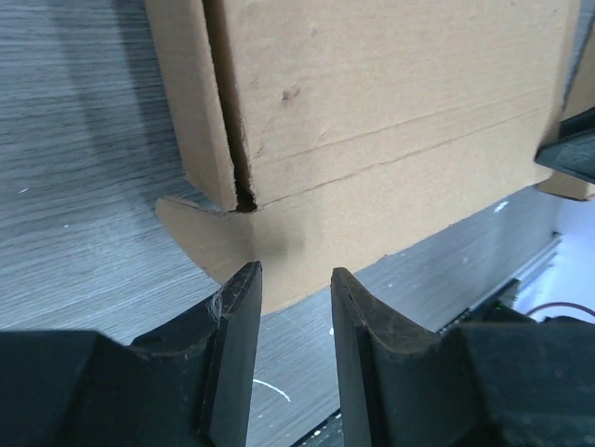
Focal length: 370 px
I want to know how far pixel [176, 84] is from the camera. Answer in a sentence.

The estimated depth of pixel [176, 84] from the camera is 14.6 centimetres.

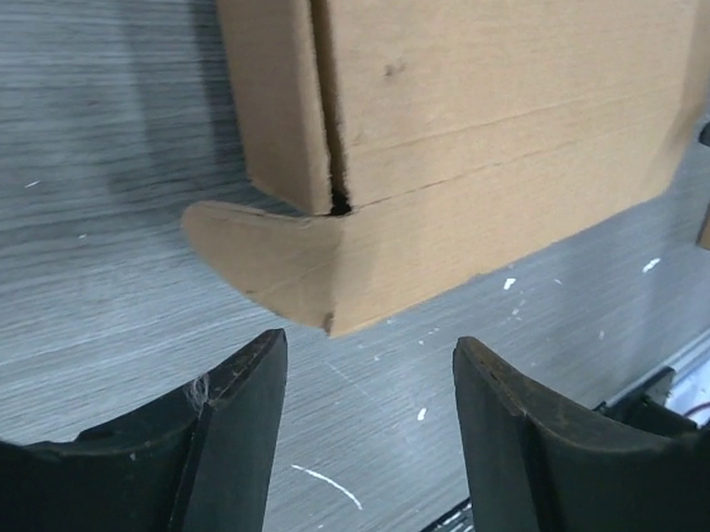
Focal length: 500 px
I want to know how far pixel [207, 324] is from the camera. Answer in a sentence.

The estimated depth of pixel [207, 324] from the camera is 20.9 centimetres.

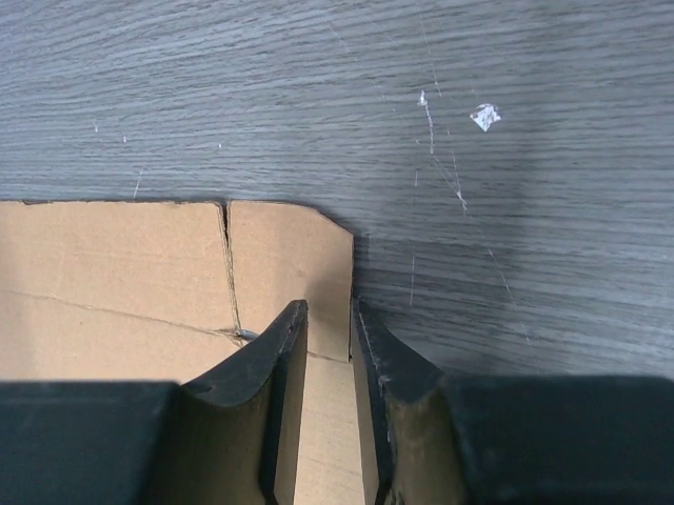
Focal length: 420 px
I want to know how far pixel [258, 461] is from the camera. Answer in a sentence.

The estimated depth of pixel [258, 461] from the camera is 6.2 centimetres.

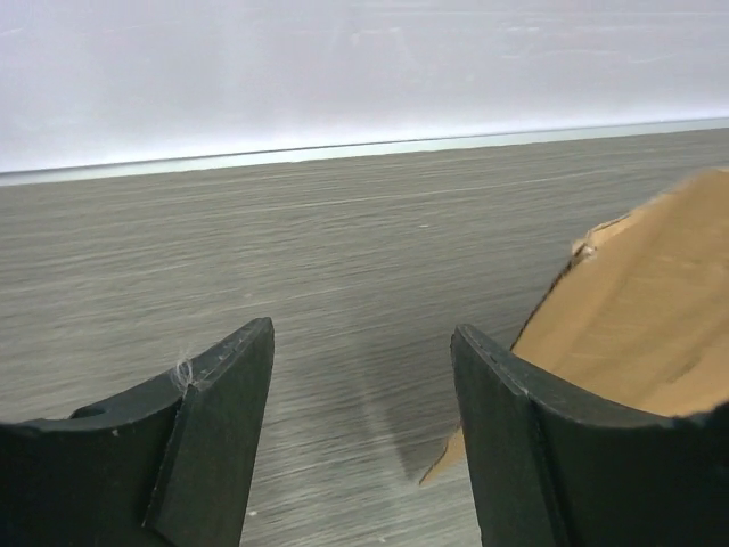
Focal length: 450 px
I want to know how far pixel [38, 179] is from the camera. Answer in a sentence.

The estimated depth of pixel [38, 179] from the camera is 29.7 centimetres.

